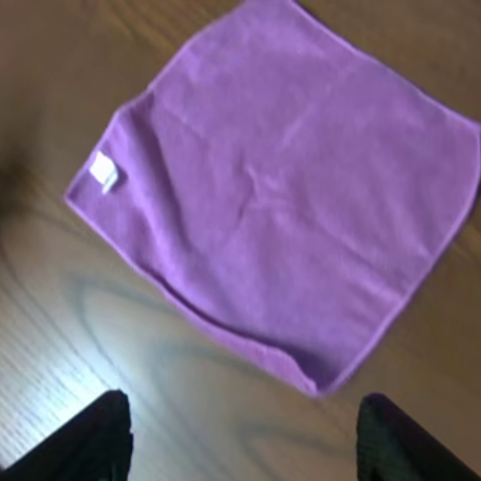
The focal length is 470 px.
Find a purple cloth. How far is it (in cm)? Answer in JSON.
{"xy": [282, 210], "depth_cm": 40.6}
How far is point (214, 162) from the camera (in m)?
0.420
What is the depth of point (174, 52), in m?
0.446
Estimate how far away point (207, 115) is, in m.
0.430
